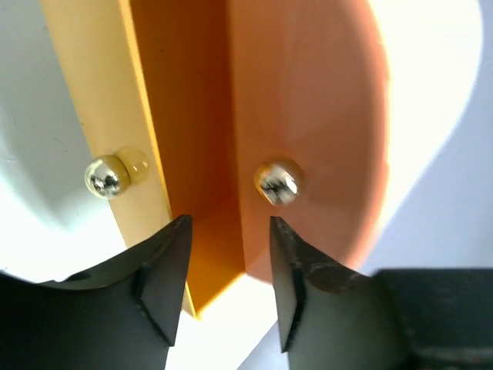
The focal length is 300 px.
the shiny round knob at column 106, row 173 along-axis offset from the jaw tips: 2.3 centimetres
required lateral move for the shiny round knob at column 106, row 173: left
